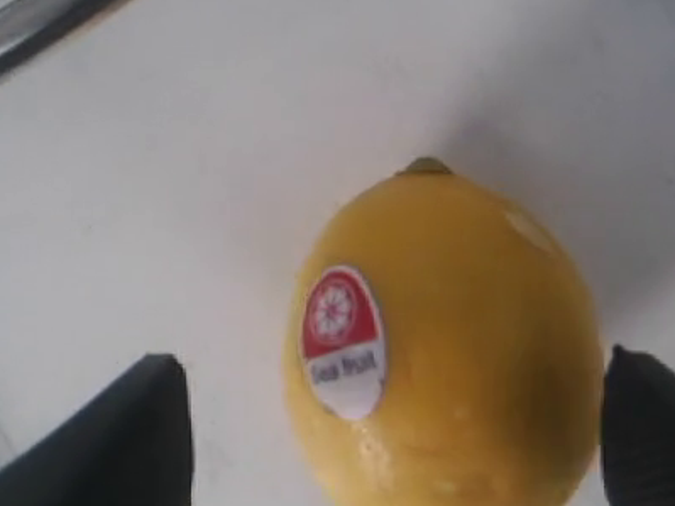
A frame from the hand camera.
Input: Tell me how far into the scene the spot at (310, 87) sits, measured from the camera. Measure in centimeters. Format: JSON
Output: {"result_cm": 17.5}
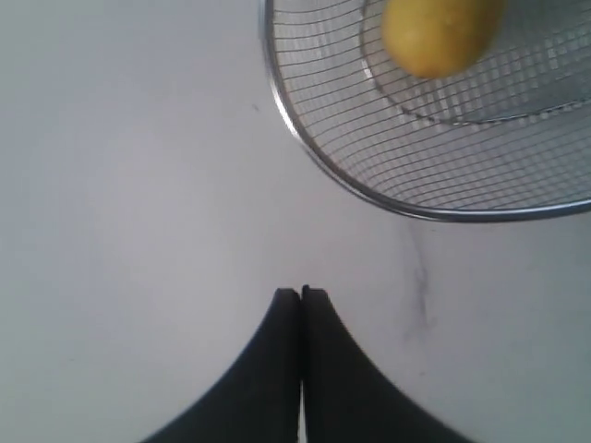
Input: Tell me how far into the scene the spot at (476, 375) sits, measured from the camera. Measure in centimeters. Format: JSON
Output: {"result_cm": 30.7}
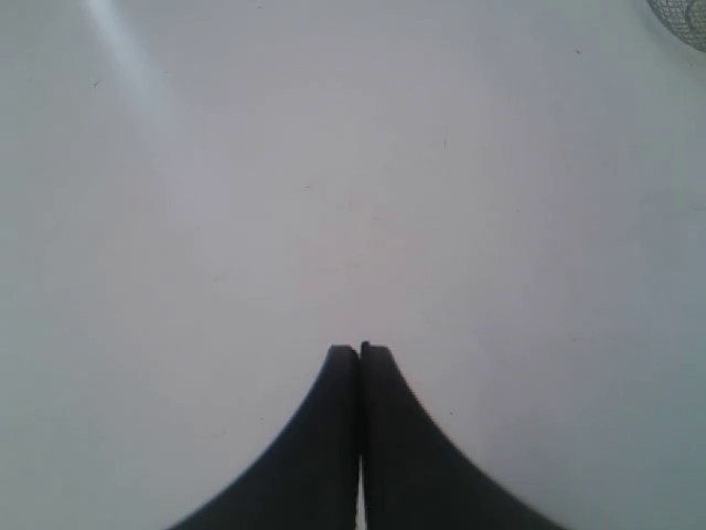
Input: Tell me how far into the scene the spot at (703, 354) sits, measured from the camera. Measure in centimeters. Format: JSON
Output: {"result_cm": 22.9}
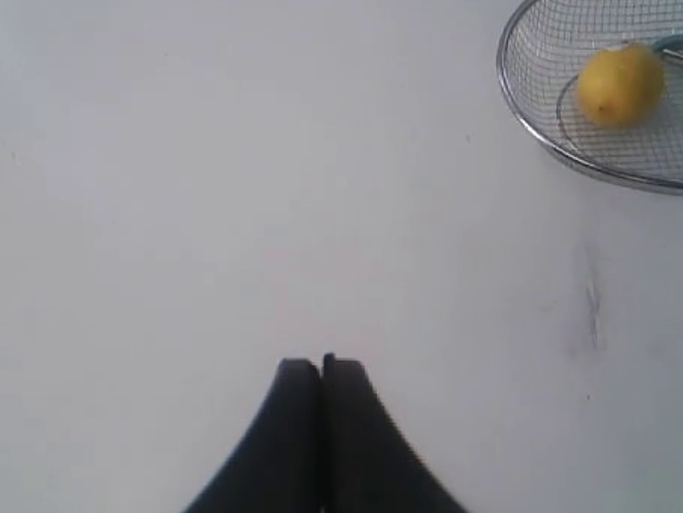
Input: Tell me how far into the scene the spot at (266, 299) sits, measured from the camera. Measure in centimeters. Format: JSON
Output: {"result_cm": 52.1}
